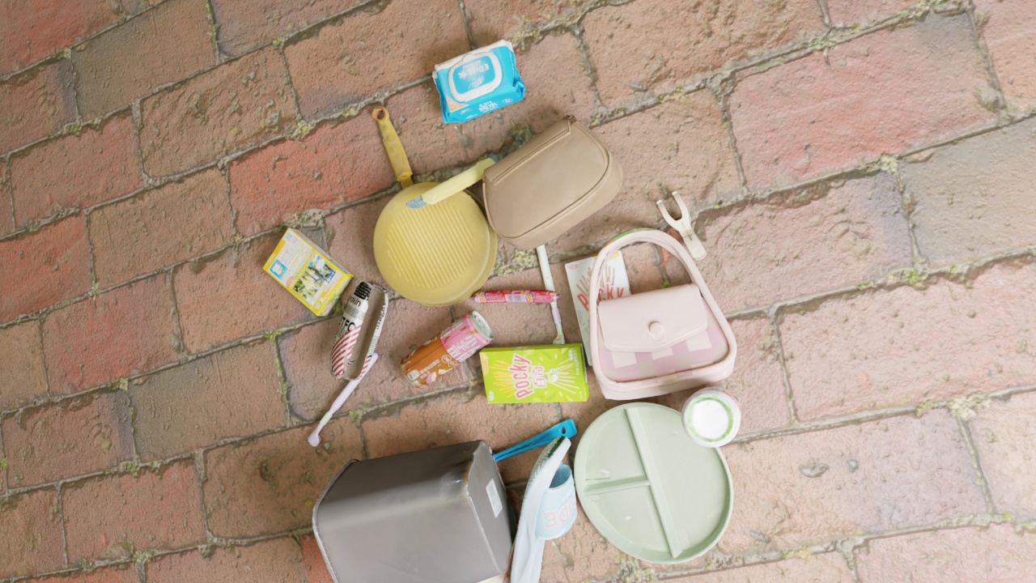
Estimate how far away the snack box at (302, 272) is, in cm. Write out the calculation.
Edges: (275, 246), (338, 299)
Physical span ~ 13.9 cm
Apparent span = sqrt((338 - 275)**2 + (299 - 246)**2) = 82 px
Focal length ~ 740 px
Depth = focal length * physical span / apparent span = 740 * 13.9 / 82 = 125.4 cm
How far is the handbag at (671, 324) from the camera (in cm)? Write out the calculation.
Edges: (651, 228), (651, 397)
Physical span ~ 23.5 cm
Apparent span = 397 - 228 = 169 px
Depth = focal length * physical span / apparent span = 740 * 23.5 / 169 = 102.9 cm
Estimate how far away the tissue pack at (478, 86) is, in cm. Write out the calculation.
Edges: (440, 101), (519, 71)
Physical span ~ 13.1 cm
Apparent span = sqrt((519 - 440)**2 + (101 - 71)**2) = 85 px
Depth = focal length * physical span / apparent span = 740 * 13.1 / 85 = 114.0 cm
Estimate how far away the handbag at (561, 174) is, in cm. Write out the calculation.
Edges: (490, 226), (608, 148)
Physical span ~ 20.7 cm
Apparent span = sqrt((608 - 490)**2 + (226 - 148)**2) = 141 px
Depth = focal length * physical span / apparent span = 740 * 20.7 / 141 = 108.6 cm
